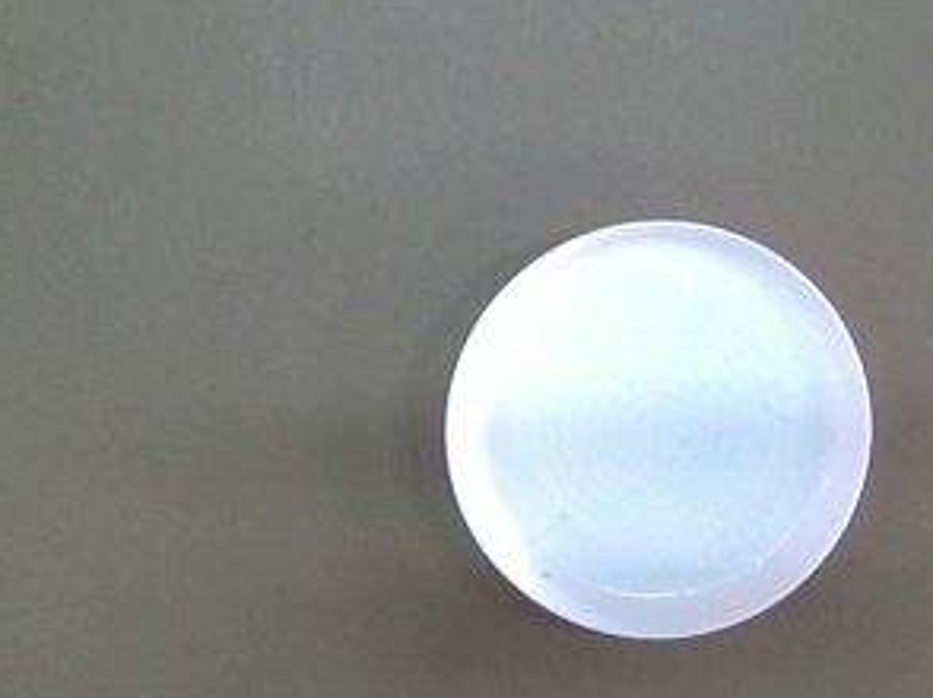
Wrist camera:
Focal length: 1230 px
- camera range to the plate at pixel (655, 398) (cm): 54.9
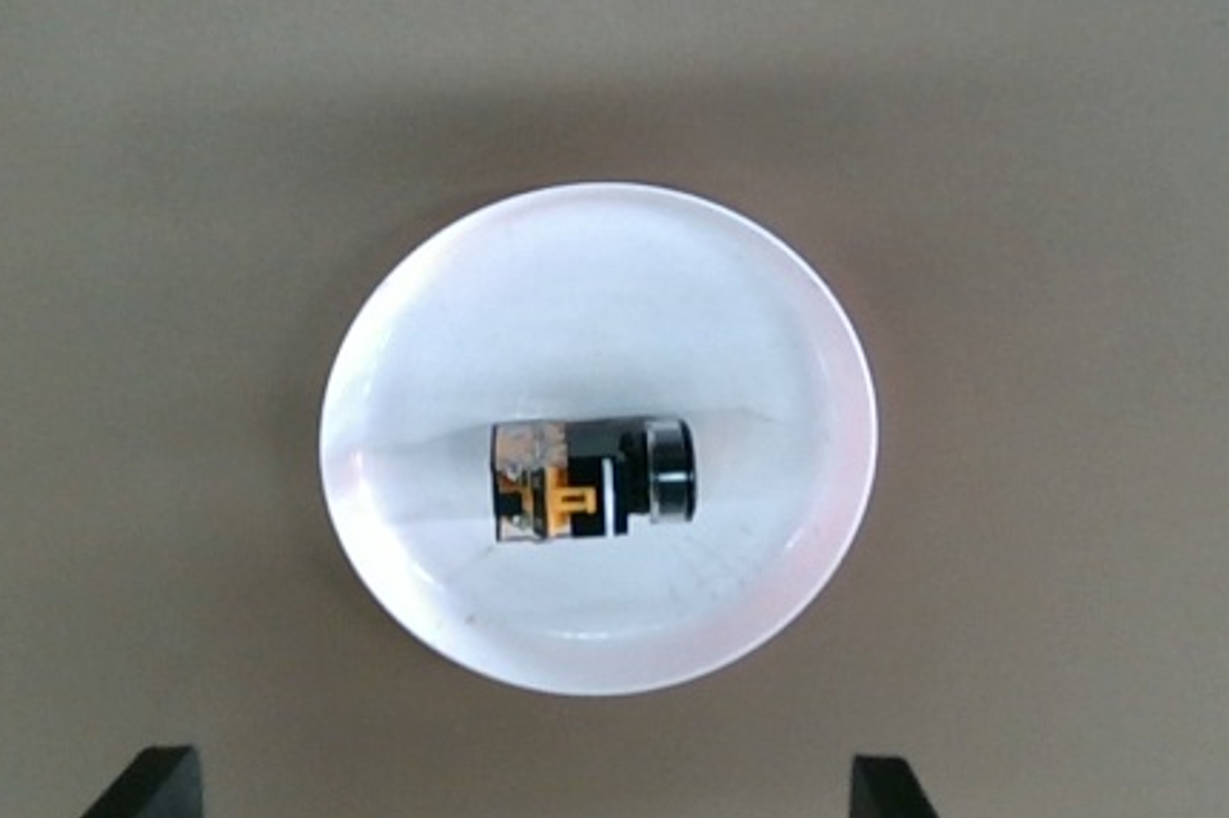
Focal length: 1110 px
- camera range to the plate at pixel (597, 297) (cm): 36.5
